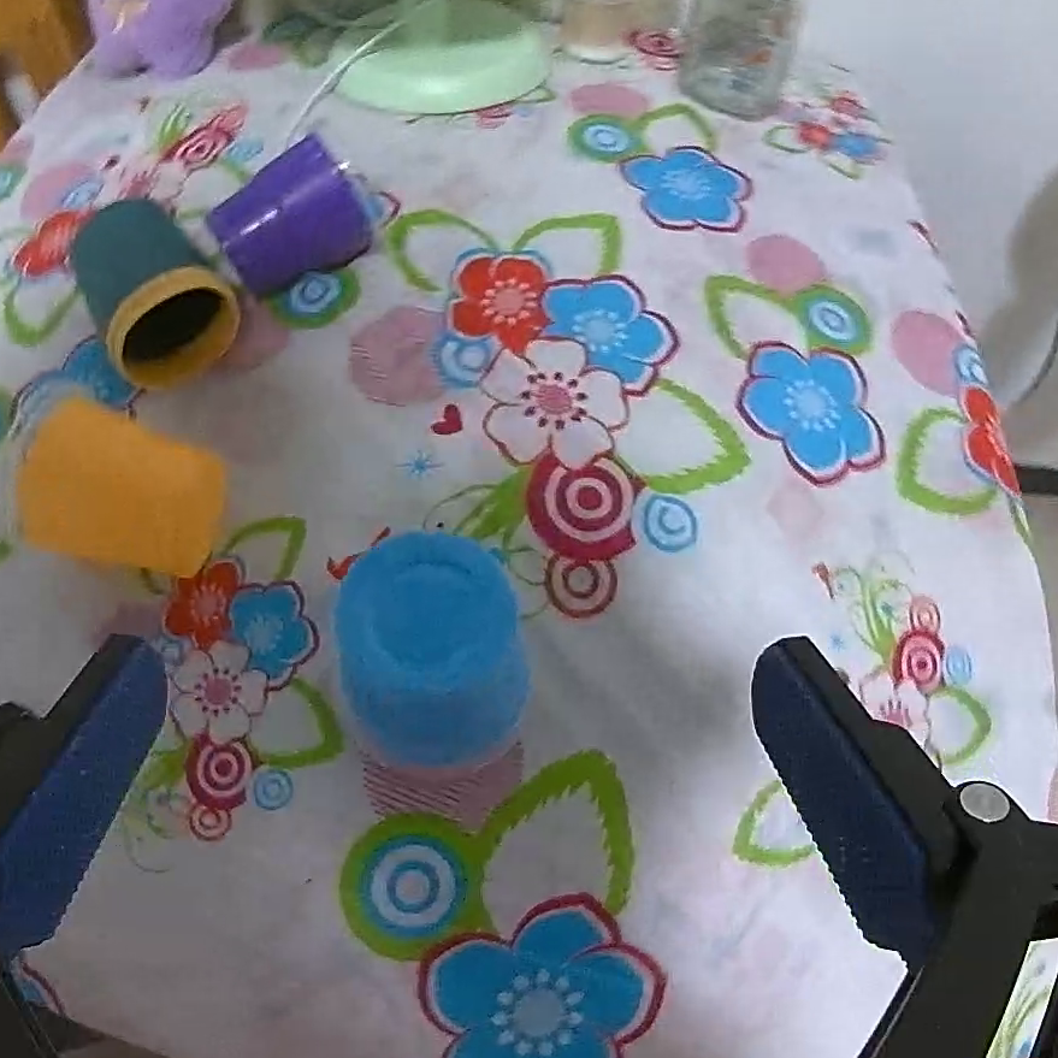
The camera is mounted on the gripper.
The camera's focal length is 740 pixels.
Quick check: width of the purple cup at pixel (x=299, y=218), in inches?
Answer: Approx. 2.9 inches.
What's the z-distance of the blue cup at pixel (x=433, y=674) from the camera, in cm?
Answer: Approx. 20.0 centimetres.
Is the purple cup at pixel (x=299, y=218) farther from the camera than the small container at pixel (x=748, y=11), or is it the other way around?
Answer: The small container.
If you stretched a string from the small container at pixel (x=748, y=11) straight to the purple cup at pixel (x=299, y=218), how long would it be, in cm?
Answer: Approx. 33.5 centimetres.
